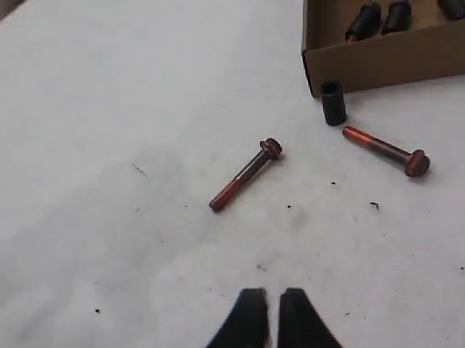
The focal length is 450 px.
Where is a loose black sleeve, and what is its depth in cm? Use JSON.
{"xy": [333, 101], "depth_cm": 35.6}
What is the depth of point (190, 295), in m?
0.313
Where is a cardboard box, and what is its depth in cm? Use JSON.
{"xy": [405, 57], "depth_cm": 36.7}
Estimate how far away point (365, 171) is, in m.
0.339
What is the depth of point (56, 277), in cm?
35.4
